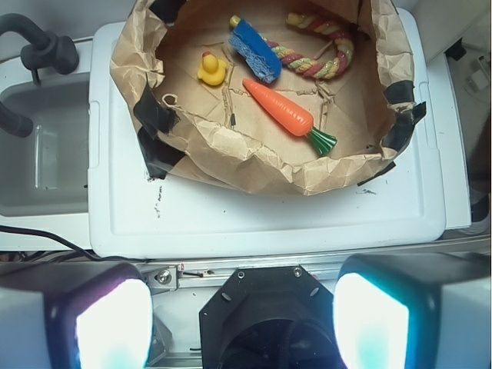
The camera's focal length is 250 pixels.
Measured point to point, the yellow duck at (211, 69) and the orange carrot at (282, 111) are 9.3 centimetres apart.
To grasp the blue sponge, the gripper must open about 3.0 centimetres.
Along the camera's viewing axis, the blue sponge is 27.2 centimetres out.
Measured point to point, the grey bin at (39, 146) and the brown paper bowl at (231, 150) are 28.0 centimetres apart.
